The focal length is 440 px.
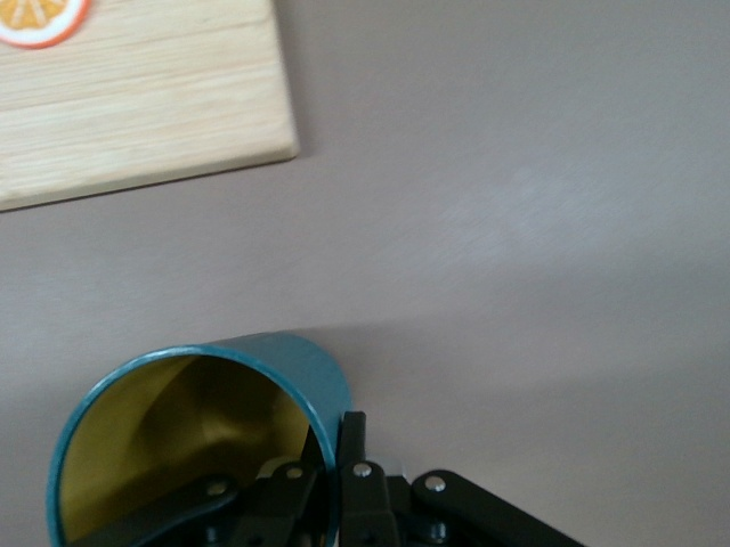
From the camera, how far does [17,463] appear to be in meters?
0.208

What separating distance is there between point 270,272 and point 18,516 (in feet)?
0.538

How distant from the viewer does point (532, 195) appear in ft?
0.729

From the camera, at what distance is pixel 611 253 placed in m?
0.221

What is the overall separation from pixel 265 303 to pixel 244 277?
16 millimetres

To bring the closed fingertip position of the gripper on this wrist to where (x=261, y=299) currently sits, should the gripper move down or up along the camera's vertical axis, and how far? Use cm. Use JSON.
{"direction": "up", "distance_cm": 4.8}

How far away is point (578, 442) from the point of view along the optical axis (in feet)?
0.705

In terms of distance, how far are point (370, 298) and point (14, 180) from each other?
0.170m

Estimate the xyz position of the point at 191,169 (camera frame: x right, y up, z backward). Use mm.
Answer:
(-82, 49, -203)

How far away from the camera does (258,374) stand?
21.3 cm

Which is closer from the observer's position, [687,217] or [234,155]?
[234,155]

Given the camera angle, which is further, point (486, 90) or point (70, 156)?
point (486, 90)

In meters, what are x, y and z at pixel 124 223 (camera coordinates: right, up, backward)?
(-0.119, 0.025, -0.215)

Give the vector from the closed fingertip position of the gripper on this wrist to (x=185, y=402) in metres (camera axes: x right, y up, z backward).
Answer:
(-0.071, 0.002, -0.033)

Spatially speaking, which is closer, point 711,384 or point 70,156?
point 70,156

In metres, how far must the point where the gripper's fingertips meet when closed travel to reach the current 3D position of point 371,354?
0.058

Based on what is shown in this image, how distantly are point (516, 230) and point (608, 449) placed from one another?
0.117 meters

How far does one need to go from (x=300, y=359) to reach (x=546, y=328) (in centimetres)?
12.3

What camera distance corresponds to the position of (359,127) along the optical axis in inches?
8.78

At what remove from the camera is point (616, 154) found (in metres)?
0.224

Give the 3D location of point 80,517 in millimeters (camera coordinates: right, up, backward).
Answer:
(-86, -72, -130)

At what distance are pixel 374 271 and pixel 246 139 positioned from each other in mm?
86

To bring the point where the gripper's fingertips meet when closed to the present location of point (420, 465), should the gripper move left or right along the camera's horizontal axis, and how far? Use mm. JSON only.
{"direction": "right", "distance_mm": 36}

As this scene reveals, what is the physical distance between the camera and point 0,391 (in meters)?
0.211

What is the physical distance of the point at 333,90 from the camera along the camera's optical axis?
0.224m
